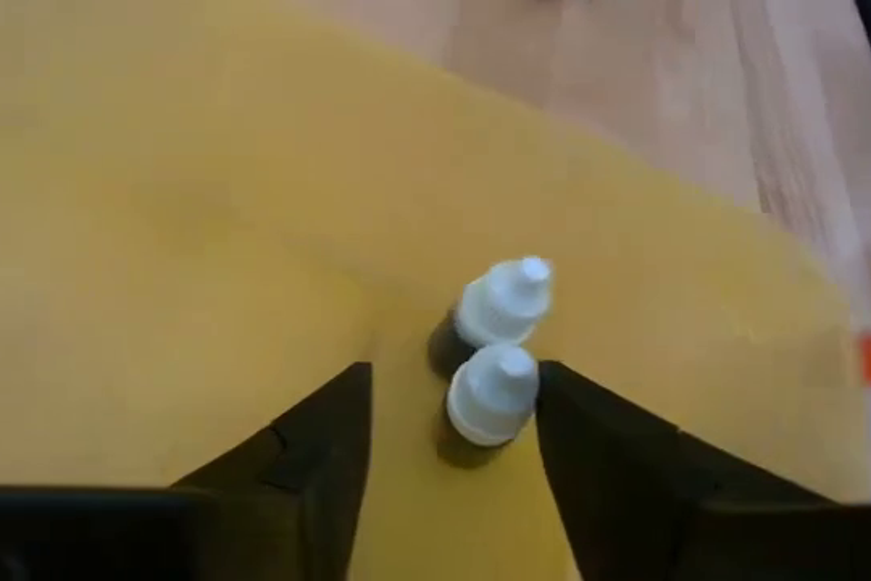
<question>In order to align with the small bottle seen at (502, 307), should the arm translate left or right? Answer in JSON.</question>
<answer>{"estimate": "right"}</answer>
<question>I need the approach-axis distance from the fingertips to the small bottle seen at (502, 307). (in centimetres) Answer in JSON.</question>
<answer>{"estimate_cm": 1.5}</answer>
